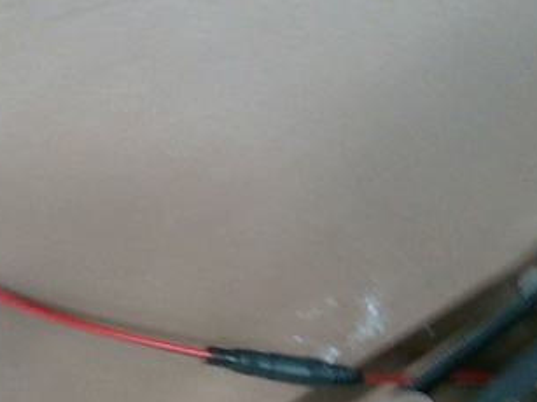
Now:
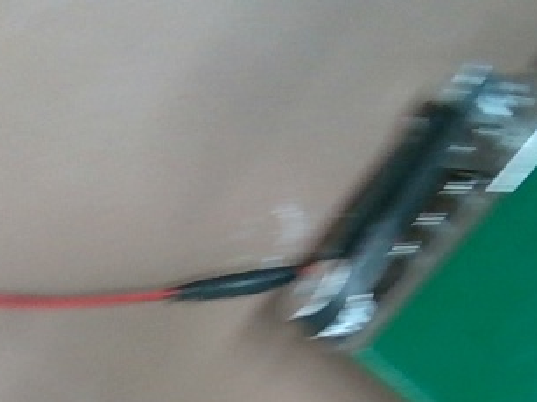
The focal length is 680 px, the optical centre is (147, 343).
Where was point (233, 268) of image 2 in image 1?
[283, 346]
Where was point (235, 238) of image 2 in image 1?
[298, 314]
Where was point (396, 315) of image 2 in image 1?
out of view
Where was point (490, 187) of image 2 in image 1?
out of view
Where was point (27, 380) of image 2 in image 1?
out of view
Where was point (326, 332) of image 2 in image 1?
out of view
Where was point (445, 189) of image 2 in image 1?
out of view
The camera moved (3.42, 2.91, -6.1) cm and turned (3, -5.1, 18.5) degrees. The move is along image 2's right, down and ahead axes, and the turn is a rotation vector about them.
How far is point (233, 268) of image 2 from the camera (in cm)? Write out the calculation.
In image 1: (283, 346)
Lens distortion: small
Corrected for the turn = (283, 346) rotated by (-3, 5.1, -18.5) degrees = (346, 327)
Shift in x = 346 − 233 = 113 px
Pixels from centre = 346 − 147 = 199 px
Depth = (focal length × move right − pixels from centre × move ahead) / shift = (680 × 3.42 − 199 × (-6.1)) / 113 = (2325.6 − (-1213.9)) / 113 = 3539.5 / 113 = 31.3 cm
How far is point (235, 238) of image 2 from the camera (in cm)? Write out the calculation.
In image 1: (298, 314)
Lens distortion: small
Corrected for the turn = (298, 314) rotated by (-3, 5.1, -18.5) degrees = (350, 292)
Shift in x = 350 − 235 = 115 px
Pixels from centre = 350 − 147 = 203 px
Depth = (focal length × move right − pixels from centre × move ahead) / shift = (680 × 3.42 − 203 × (-6.1)) / 115 = (2325.6 − (-1238.3)) / 115 = 3563.9 / 115 = 31.0 cm
